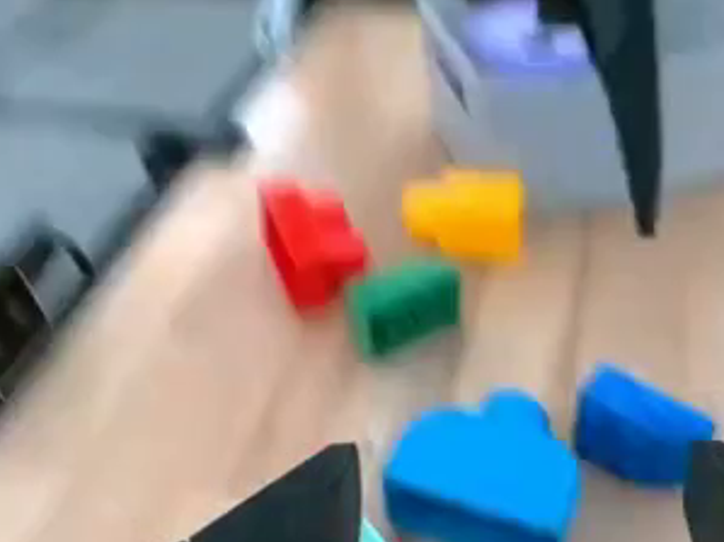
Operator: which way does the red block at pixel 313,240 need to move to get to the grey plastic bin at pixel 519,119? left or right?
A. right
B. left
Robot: A
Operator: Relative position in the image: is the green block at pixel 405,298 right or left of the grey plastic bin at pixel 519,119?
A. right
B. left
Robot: B
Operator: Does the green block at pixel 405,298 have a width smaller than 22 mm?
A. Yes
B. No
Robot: B
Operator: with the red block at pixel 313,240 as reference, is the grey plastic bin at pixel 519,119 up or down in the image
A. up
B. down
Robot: A
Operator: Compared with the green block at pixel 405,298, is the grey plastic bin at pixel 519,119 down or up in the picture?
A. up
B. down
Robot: A
